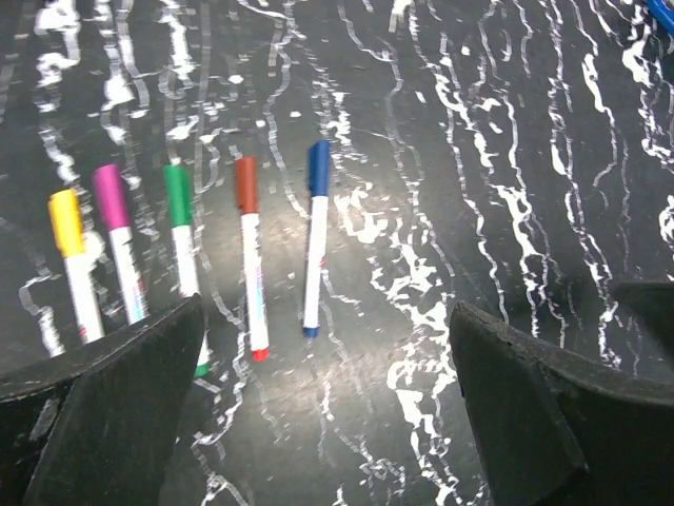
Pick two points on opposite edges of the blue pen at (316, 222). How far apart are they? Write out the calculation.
Real size ~ 13.9 cm
Edges: (313, 337), (319, 142)
Size in pixels = sqrt((319 - 313)**2 + (337 - 142)**2) = 195 px
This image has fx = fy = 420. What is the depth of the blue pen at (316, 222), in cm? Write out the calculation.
Depth = focal length * real size / size in pixels = 420 * 13.9 / 195 = 29.9 cm
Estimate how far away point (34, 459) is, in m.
0.066
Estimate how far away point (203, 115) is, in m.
0.289
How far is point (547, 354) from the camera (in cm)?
9.4
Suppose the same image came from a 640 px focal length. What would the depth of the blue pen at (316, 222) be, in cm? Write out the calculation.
Depth = focal length * real size / size in pixels = 640 * 13.9 / 195 = 45.6 cm
